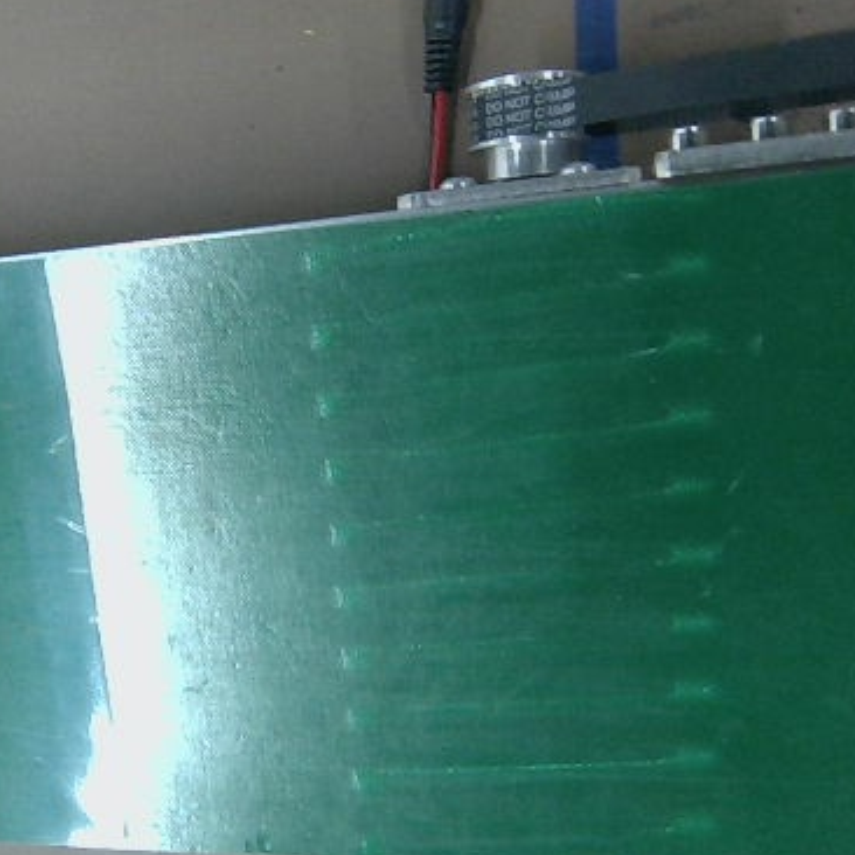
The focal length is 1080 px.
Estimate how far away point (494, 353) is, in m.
0.229
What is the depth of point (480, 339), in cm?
22.9
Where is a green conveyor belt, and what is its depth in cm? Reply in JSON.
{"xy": [561, 533], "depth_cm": 23.4}
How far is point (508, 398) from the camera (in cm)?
23.1
